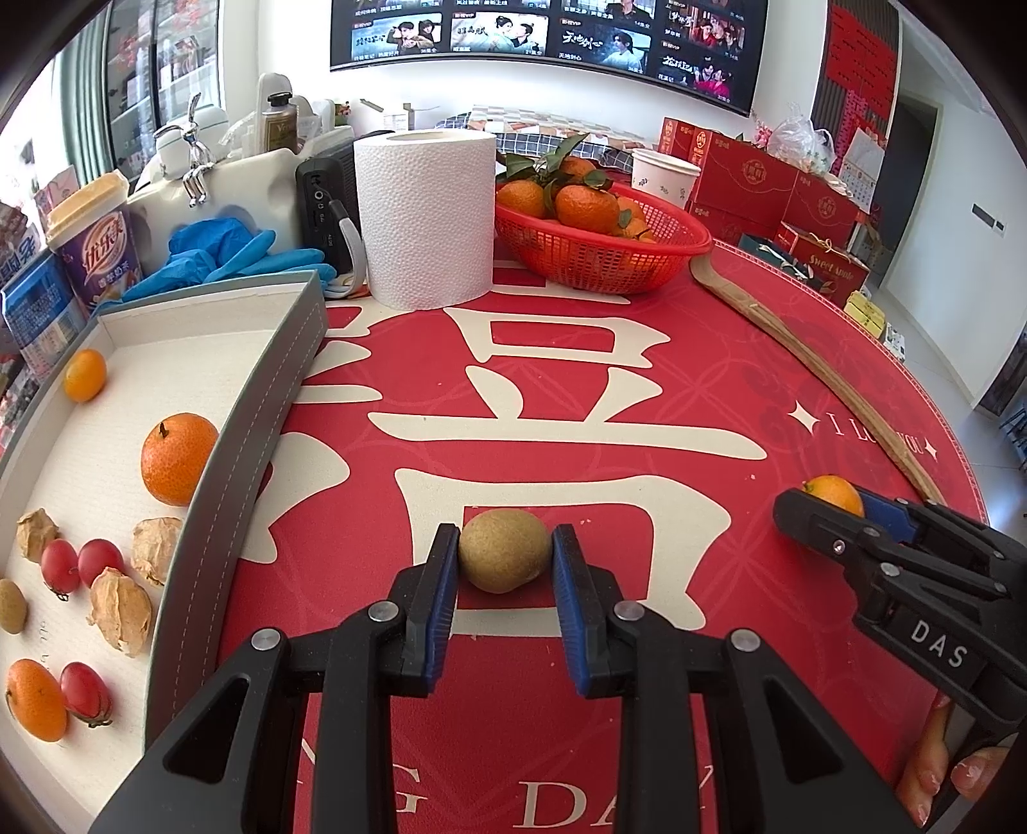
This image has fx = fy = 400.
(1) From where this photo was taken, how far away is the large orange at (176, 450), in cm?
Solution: 10.4 centimetres.
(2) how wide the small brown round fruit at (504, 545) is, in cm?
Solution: 2.6 centimetres.
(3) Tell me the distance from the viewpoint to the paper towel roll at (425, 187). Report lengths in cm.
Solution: 15.5 centimetres.
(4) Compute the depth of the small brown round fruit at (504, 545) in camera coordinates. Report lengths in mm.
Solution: 105 millimetres.
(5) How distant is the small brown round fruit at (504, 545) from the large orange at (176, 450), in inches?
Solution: 4.7 inches.
